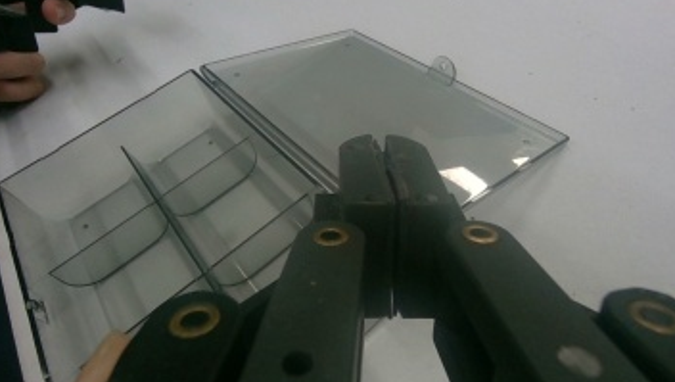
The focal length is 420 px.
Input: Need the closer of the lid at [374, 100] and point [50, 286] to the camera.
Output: point [50, 286]
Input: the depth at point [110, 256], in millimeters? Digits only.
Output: 233
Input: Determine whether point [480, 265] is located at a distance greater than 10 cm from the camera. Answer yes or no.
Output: No
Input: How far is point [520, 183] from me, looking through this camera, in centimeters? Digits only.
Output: 20.9
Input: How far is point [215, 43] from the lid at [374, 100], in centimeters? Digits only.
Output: 16.7
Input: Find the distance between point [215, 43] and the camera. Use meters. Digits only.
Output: 0.352
